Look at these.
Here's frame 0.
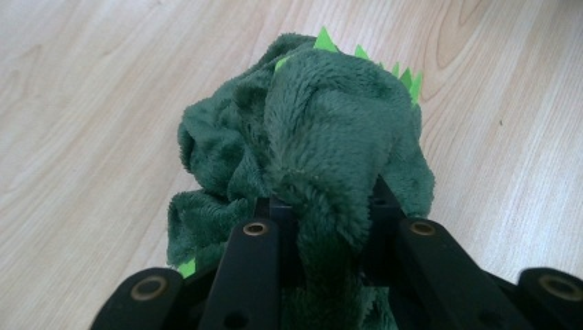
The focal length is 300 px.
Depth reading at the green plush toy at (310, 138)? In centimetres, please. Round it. I'd say 8 centimeters.
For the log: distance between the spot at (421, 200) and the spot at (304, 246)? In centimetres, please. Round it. 6 centimeters or so.
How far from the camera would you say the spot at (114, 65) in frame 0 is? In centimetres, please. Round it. 22 centimeters or so.
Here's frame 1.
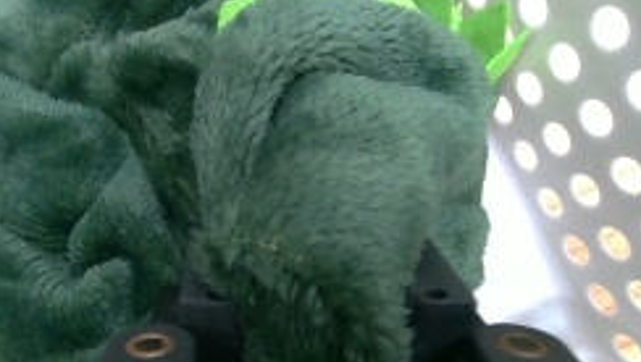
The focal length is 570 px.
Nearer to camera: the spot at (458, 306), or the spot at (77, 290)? It's the spot at (458, 306).
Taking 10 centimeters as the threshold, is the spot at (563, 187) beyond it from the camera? Yes.
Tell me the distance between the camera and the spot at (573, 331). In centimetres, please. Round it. That's 17 centimeters.
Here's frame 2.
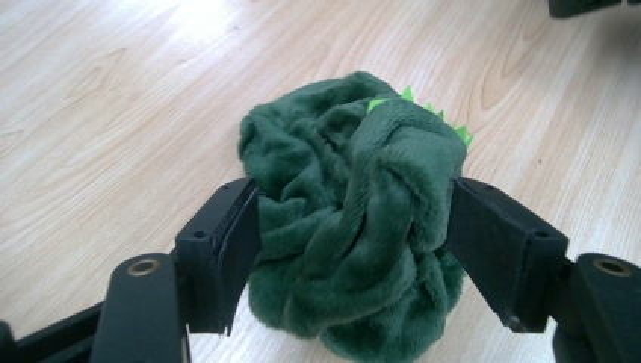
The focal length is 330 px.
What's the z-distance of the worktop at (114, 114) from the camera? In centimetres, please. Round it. About 25 centimeters.
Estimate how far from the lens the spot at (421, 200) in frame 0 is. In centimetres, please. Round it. Depth: 11 centimeters.
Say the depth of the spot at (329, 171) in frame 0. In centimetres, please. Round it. That's 8 centimeters.
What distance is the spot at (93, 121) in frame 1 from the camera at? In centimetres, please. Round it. I'd estimate 13 centimeters.
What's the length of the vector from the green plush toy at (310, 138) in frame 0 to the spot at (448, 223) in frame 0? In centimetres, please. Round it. Close to 15 centimeters.
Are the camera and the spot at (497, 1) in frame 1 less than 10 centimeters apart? No.
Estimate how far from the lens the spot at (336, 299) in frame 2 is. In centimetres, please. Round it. It's 13 centimeters away.
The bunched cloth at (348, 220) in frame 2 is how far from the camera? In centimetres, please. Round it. I'd say 13 centimeters.
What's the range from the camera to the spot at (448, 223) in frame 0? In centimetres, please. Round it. Its depth is about 19 centimeters.
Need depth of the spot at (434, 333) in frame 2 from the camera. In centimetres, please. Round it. The camera is 16 centimeters from the spot at (434, 333) in frame 2.
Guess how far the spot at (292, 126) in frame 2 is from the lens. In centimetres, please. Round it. I'd say 20 centimeters.
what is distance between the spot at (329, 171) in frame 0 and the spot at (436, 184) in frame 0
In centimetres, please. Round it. Roughly 15 centimeters in a straight line.
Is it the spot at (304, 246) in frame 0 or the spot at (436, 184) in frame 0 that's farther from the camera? I think the spot at (436, 184) in frame 0.
